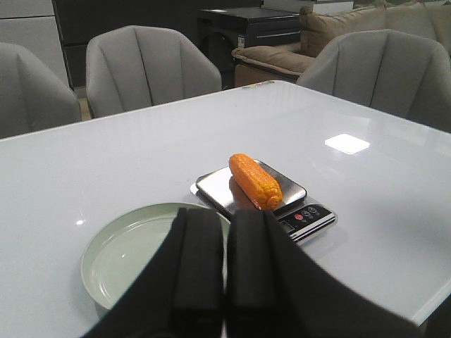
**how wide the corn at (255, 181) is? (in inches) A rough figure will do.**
2 inches

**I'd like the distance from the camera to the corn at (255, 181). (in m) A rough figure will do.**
0.49 metres

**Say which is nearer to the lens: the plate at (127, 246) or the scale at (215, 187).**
the plate

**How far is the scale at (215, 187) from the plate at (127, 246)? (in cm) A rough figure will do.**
16 centimetres

